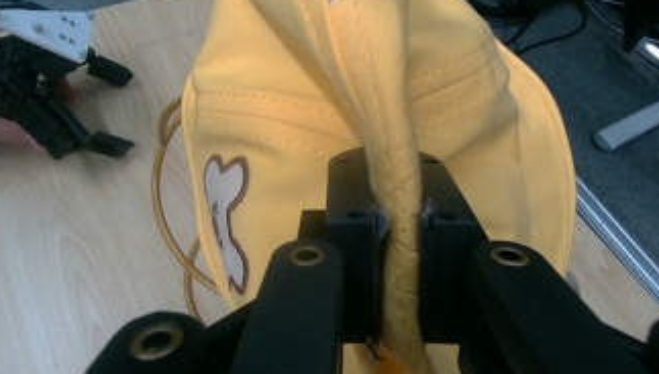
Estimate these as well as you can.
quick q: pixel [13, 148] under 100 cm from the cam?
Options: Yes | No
Yes

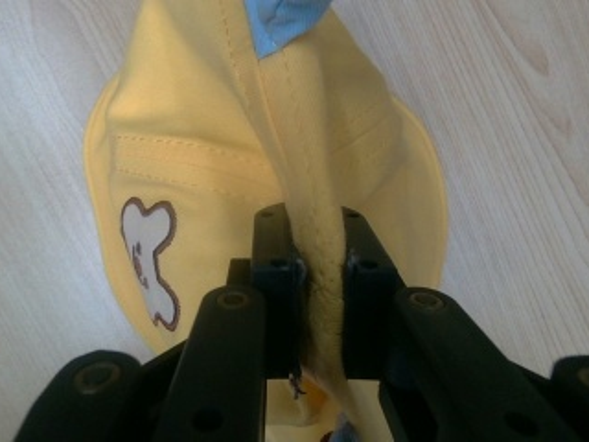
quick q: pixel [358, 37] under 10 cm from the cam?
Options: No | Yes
No

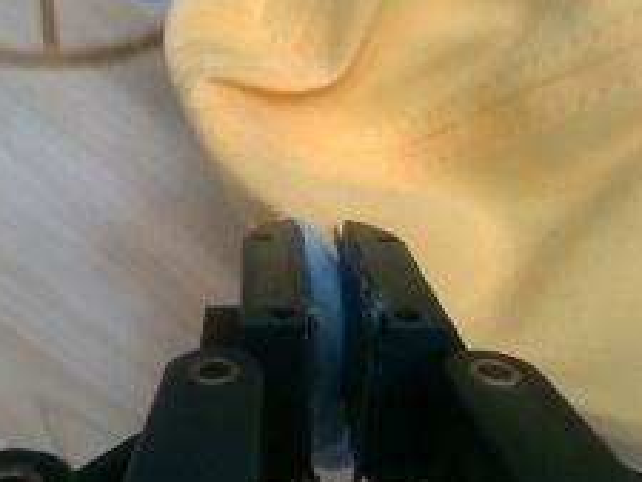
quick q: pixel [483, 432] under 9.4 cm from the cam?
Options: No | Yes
Yes

